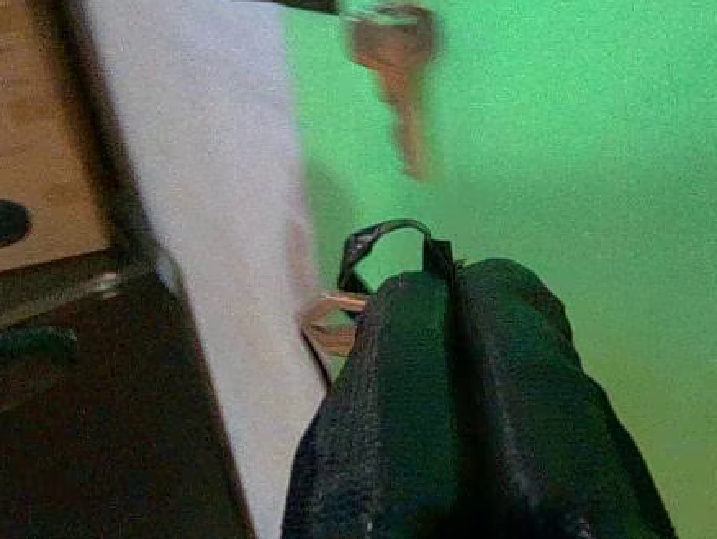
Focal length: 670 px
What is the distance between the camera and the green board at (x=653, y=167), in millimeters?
approx. 133mm
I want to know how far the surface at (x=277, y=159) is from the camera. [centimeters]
approx. 31.8cm
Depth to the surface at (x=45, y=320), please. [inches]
approx. 23.2in
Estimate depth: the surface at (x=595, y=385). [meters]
approx. 0.070m
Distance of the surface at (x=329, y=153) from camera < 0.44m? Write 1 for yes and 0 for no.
1
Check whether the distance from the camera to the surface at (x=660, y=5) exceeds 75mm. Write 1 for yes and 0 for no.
1
